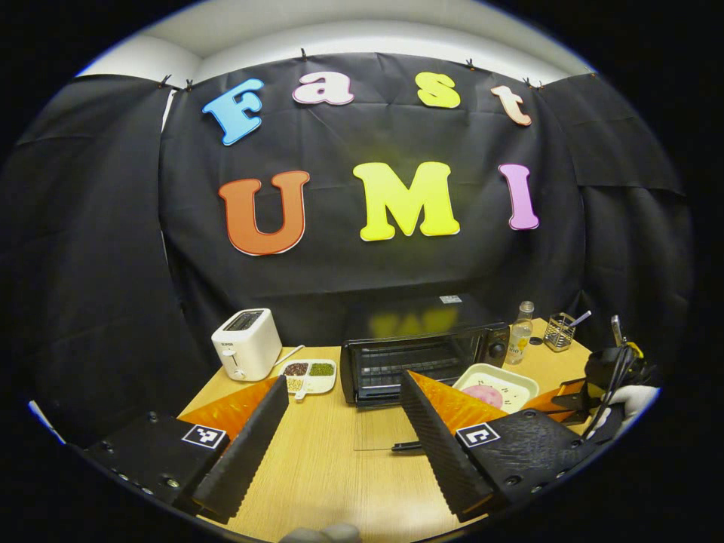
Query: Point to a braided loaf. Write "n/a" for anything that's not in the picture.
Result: n/a
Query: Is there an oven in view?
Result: yes
